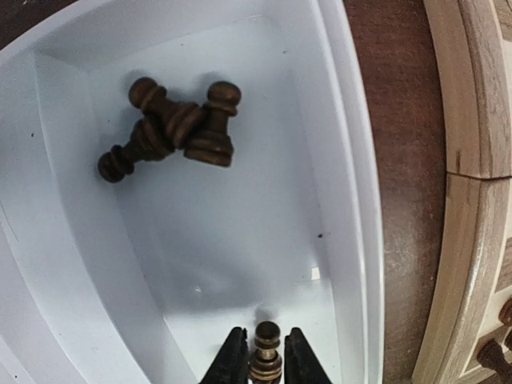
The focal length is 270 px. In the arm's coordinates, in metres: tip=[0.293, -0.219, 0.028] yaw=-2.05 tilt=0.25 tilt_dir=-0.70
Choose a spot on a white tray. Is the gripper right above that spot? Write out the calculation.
White tray: pixel (129, 278)
Where the gripper would land: (265, 330)
Offset right in the image ≈ -0.053 m
Offset up in the image ≈ 0.023 m
Image right, in the arm's axes = (cos(yaw), sin(yaw)) = (cos(-2.05), sin(-2.05)) = (-0.461, -0.887)
Image up, in the arm's axes = (-sin(yaw), cos(yaw)) = (0.887, -0.461)
Move = offset right × image right + offset up × image up = -0.053 × (-0.461, -0.887) + 0.023 × (0.887, -0.461) = (0.045, 0.036) m
Goal = tip + move = (0.293, -0.219) + (0.045, 0.036) = (0.338, -0.183) m
Length of the move = √(0.045² + 0.036²) = 0.058 m
Lined up (within 0.02 m)? 0.058 ≥ 0.02, so no
